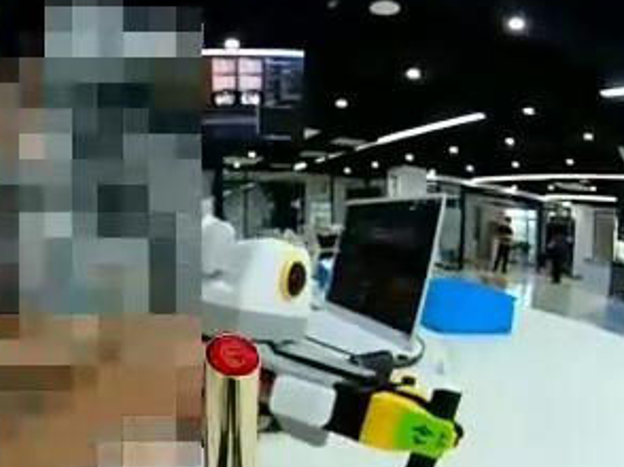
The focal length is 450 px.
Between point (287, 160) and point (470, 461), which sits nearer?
point (470, 461)

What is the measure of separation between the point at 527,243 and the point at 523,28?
328.5cm

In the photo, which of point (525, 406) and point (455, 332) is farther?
point (455, 332)

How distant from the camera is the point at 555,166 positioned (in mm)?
5743

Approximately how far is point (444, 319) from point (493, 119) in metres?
4.868

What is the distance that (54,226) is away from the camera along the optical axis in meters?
0.068

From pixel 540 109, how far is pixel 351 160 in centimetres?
241.4

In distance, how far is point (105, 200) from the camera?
2.83 inches

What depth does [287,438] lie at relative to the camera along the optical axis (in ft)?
1.358

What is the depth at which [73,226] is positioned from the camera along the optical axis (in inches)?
2.73

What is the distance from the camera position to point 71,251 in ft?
0.225

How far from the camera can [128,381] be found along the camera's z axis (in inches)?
2.68

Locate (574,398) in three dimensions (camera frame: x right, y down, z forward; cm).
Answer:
(39.4, 20.9, 54.4)

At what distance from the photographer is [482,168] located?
5.781m

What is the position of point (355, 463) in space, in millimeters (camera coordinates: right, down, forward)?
(45, 205, 367)

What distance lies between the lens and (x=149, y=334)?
0.071 metres

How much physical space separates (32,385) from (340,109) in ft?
17.601

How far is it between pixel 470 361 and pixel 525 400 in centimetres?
17.7

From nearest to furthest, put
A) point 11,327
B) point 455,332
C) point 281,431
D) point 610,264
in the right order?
point 11,327, point 281,431, point 455,332, point 610,264

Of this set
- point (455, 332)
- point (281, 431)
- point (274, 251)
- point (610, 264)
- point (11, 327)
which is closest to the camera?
point (11, 327)

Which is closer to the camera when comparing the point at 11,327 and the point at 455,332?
the point at 11,327

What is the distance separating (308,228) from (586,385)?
4.708 meters

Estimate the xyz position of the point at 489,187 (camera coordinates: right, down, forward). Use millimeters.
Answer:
(2393, -706, 5746)
